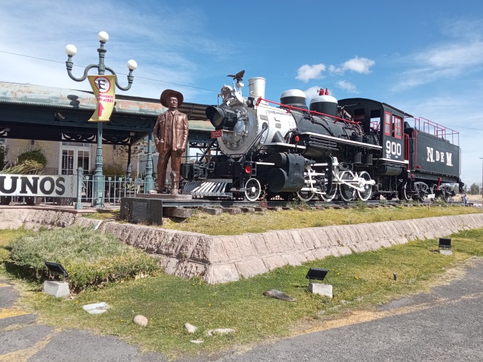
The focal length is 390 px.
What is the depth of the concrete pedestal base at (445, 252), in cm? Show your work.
Edges: (438, 252), (452, 252)
Real size ~ 31.0 cm
Size in the image = 452 - 438 = 14 px
Depth = focal length * real size / size in the image = 390 * 31.0 / 14 = 863.6 cm
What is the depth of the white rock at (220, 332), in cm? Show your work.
Edges: (206, 332), (234, 330)
Real size ~ 29.6 cm
Size in the image = sqrt((234 - 206)**2 + (332 - 330)**2) = 28 px
Depth = focal length * real size / size in the image = 390 * 29.6 / 28 = 412.3 cm
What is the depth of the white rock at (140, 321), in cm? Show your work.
Edges: (133, 320), (148, 320)
Real size ~ 16.3 cm
Size in the image = 148 - 133 = 15 px
Depth = focal length * real size / size in the image = 390 * 16.3 / 15 = 423.8 cm
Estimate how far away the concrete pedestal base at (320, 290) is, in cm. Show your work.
Edges: (308, 286), (332, 291)
Real size ~ 35.0 cm
Size in the image = sqrt((332 - 308)**2 + (291 - 286)**2) = 25 px
Depth = focal length * real size / size in the image = 390 * 35.0 / 25 = 546.0 cm
